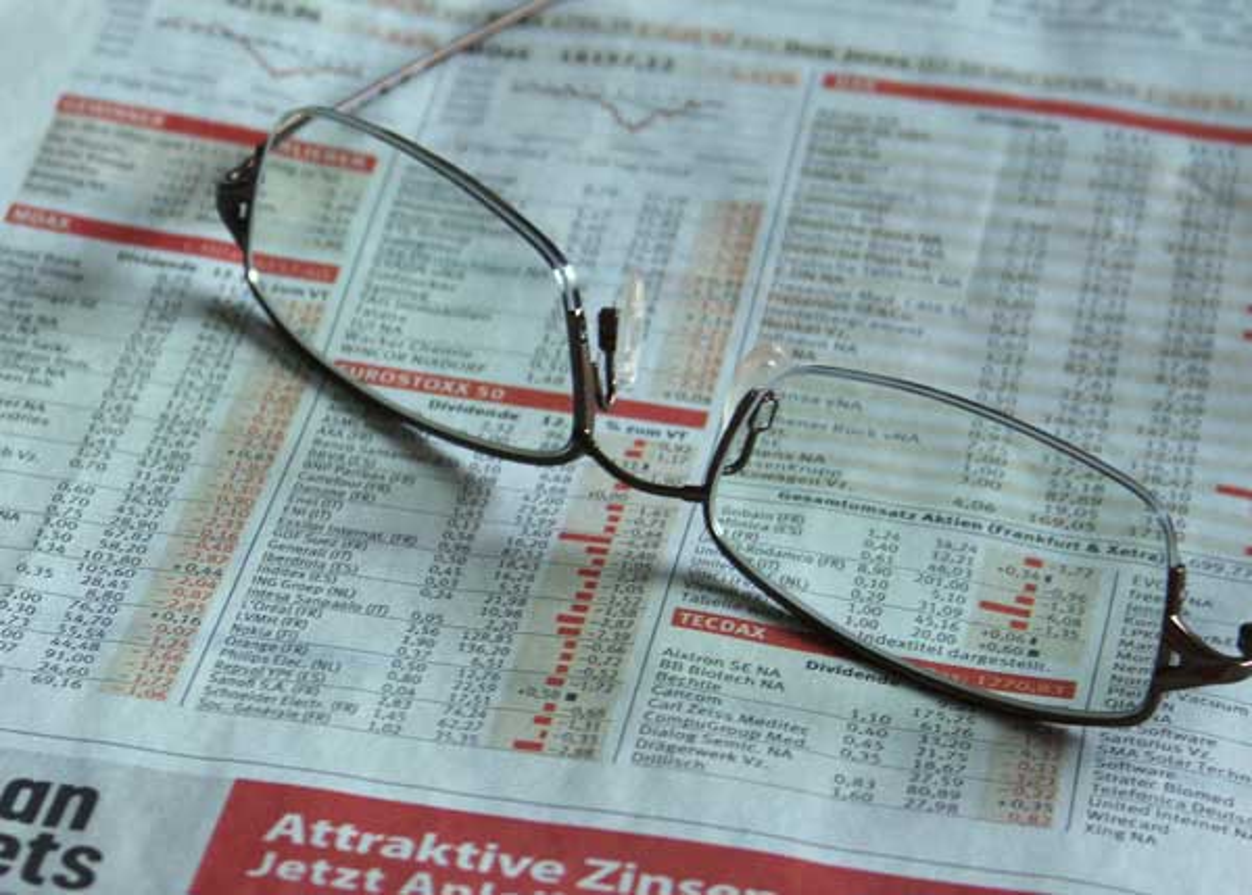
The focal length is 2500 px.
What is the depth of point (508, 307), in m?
0.278
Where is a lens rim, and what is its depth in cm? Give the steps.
Pixel: (900, 664)
Endpoints: (716, 447), (1167, 660)
Size in the image = √((1167 − 716)² + (660 − 447)²) = 499 px
Physical size ≈ 5.0 cm
Distance from the camera = focal length × physical size ÷ size in the image = 2500 × 5.0 ÷ 499 = 25.1 cm
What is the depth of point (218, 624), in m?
0.253
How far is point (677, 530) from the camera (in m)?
0.261
